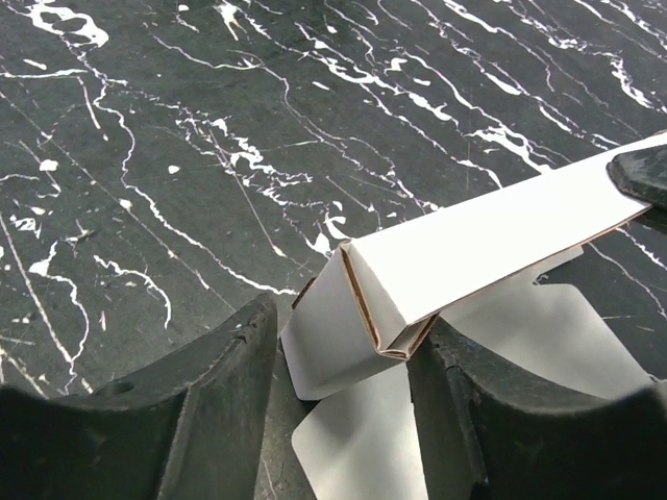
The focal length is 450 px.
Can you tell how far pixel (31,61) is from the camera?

The estimated depth of pixel (31,61) from the camera is 21.7 cm.

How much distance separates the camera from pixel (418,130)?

The z-distance from the camera to pixel (418,130) is 25.6 cm.

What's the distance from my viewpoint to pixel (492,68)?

The depth of pixel (492,68) is 31.3 cm.

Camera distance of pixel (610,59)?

The distance between the lens and pixel (610,59) is 36.4 cm.

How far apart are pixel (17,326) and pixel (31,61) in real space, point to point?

The direct distance between pixel (17,326) and pixel (31,61) works out to 13.7 cm.

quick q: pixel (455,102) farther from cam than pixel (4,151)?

Yep.

